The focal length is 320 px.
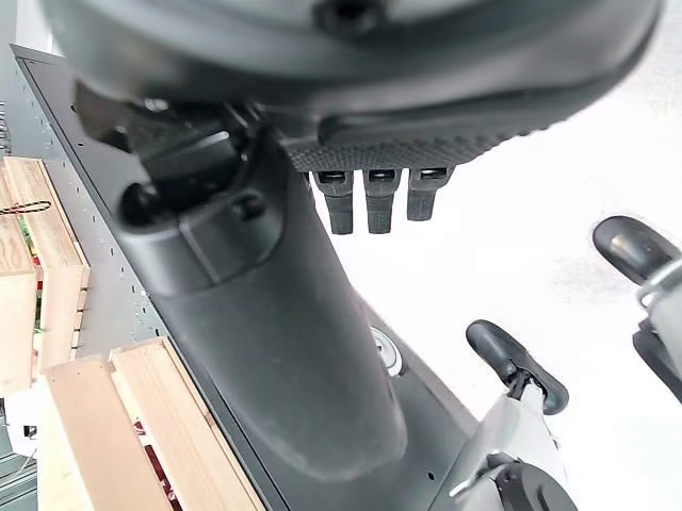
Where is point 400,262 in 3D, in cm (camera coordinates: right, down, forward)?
(12.6, -0.3, 66.8)

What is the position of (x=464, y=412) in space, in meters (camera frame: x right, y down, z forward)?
(0.247, 0.295, 0.635)

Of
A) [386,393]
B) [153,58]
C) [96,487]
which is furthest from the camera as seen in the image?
[96,487]

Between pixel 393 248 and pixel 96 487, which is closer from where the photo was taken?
pixel 96 487

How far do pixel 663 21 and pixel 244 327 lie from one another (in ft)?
2.19

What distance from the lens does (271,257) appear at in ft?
0.20

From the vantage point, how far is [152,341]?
1.532 ft

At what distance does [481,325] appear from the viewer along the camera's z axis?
0.60 metres

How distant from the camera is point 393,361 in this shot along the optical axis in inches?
26.68

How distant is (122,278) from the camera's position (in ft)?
1.75

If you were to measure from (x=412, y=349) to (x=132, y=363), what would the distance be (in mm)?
500

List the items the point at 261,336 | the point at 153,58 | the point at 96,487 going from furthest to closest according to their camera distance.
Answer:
the point at 96,487, the point at 261,336, the point at 153,58

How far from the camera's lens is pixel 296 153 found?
7.4 centimetres

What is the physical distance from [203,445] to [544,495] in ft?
1.23

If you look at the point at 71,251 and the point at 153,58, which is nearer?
the point at 153,58

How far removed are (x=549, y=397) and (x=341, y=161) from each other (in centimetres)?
65.6

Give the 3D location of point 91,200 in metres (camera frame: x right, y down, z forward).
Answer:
(-0.461, -0.116, 0.599)

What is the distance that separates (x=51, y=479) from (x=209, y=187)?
27.95 inches

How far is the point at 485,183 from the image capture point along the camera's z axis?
0.57 m

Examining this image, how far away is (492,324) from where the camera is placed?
592mm

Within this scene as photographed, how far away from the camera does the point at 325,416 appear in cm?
7.9

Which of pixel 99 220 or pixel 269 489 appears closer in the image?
pixel 269 489

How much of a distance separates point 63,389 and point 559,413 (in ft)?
2.42
